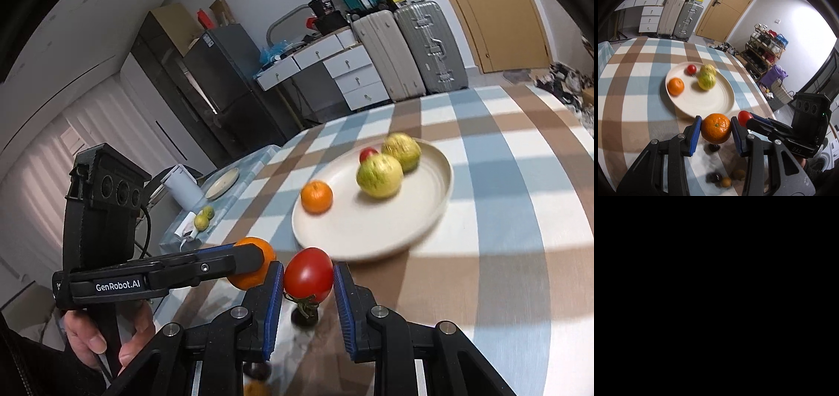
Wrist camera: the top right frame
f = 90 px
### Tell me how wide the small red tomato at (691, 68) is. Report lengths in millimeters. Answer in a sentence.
Measured across, the small red tomato at (691, 68) comes to 32 mm.

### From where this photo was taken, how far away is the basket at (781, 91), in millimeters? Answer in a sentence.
From the viewpoint of this photo, the basket at (781, 91) is 929 mm away.

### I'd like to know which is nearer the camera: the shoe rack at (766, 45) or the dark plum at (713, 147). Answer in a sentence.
Of the two, the shoe rack at (766, 45) and the dark plum at (713, 147), the one nearest the camera is the dark plum.

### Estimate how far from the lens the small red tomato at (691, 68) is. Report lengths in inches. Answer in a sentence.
In this image, the depth of the small red tomato at (691, 68) is roughly 10.4 in.

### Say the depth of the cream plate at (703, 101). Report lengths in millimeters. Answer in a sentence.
Looking through the camera, the cream plate at (703, 101) is about 244 mm away.

